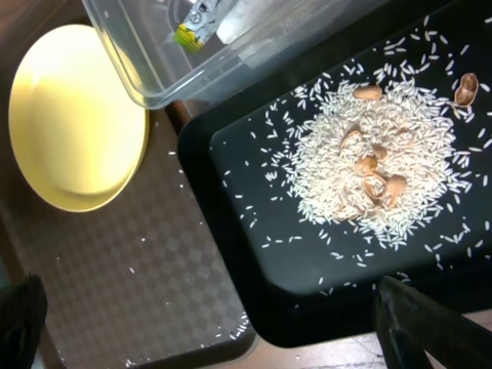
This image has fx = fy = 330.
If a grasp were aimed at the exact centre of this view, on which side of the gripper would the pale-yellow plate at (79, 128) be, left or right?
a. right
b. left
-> b. left
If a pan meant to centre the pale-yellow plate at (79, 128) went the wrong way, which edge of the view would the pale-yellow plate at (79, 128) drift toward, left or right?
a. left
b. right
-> a. left
